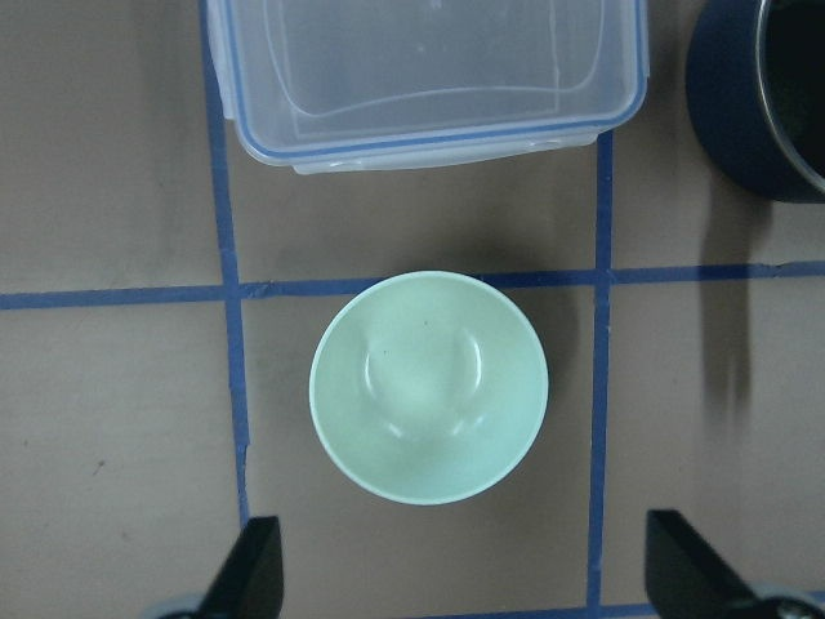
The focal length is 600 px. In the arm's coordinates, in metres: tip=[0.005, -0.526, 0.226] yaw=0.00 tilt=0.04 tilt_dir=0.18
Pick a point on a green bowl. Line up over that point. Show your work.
Green bowl: at (428, 384)
Going straight down, the gripper lands at: (420, 362)
Gap right in the image ≈ 0.005 m
Gap up in the image ≈ -0.015 m
Image right, in the arm's axes = (cos(yaw), sin(yaw)) = (cos(0.00), sin(0.00)) = (1.000, 0.000)
Image up, in the arm's axes = (-sin(yaw), cos(yaw)) = (0.000, 1.000)
Move = gap right × image right + gap up × image up = 0.005 × (1.000, 0.000) + (-0.015) × (0.000, 1.000) = (0.005, -0.015) m
Target = tip + move = (0.005, -0.526) + (0.005, -0.015) = (0.010, -0.541) m
Distance to move = √(0.005² + (-0.015)²) = 0.016 m
Lined up before moving (within 0.02 m)? 0.016 < 0.02, so yes
